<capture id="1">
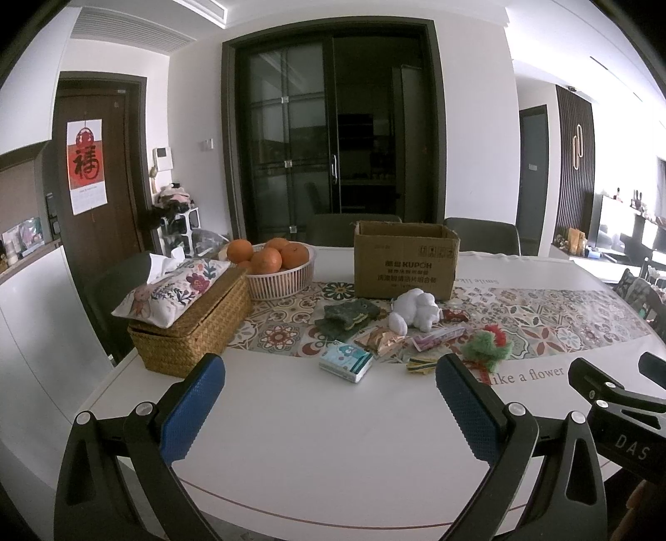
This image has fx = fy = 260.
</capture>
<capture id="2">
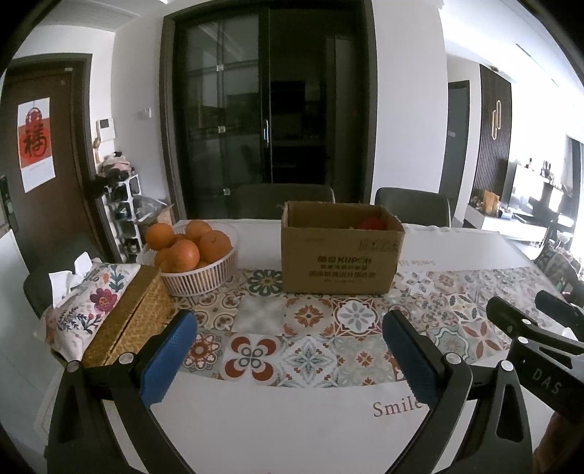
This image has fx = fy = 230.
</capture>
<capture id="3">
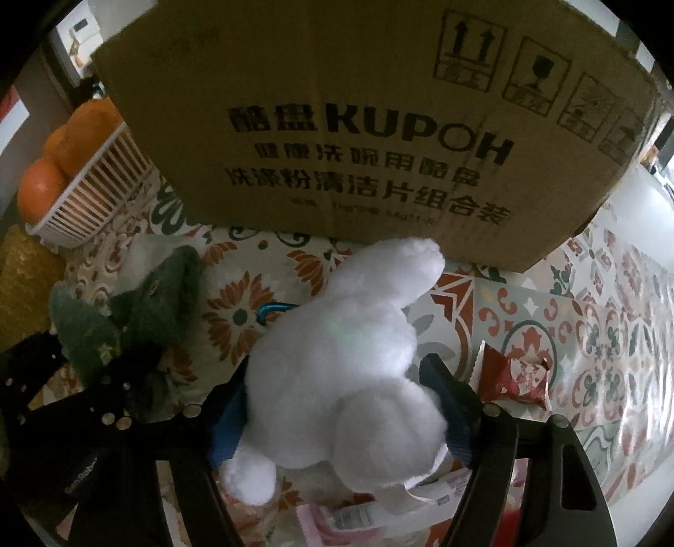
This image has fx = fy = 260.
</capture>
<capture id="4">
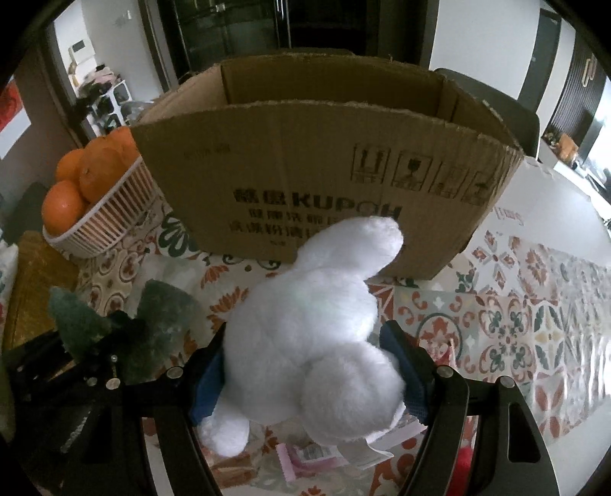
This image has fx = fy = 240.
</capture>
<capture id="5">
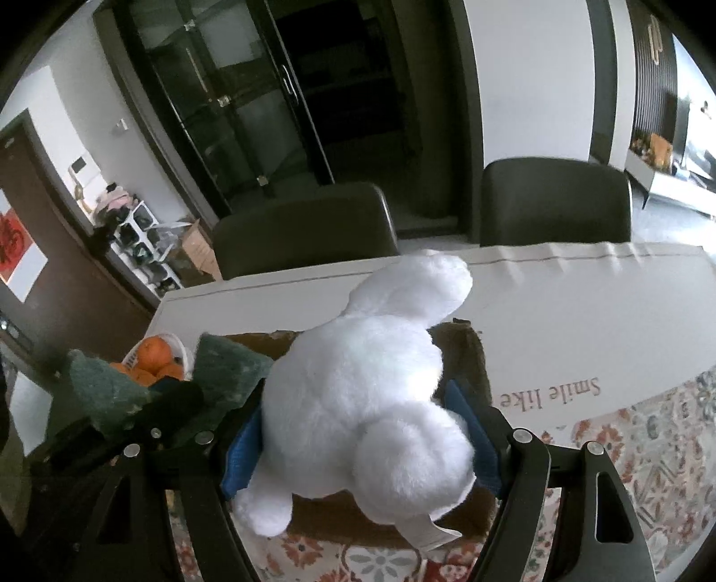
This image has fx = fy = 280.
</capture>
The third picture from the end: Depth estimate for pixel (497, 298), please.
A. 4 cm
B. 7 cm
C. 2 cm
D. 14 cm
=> D
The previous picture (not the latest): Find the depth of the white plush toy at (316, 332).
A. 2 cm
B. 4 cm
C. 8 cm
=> C
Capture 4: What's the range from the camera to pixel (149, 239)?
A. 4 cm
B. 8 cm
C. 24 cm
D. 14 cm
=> C
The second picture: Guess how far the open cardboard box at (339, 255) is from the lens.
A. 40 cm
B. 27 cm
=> A
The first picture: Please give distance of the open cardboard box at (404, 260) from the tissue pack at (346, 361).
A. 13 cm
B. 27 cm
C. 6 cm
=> B
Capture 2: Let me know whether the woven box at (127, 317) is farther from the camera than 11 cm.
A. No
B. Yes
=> B
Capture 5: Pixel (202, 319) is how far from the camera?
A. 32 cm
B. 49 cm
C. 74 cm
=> B
